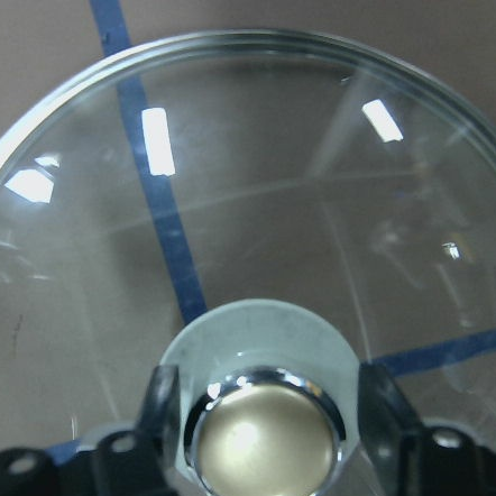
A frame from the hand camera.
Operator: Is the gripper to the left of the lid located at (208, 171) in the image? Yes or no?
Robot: no
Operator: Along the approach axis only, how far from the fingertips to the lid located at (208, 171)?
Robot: about 4.8 centimetres
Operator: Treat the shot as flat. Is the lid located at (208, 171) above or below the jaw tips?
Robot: above
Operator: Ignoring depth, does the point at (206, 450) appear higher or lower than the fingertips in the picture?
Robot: lower
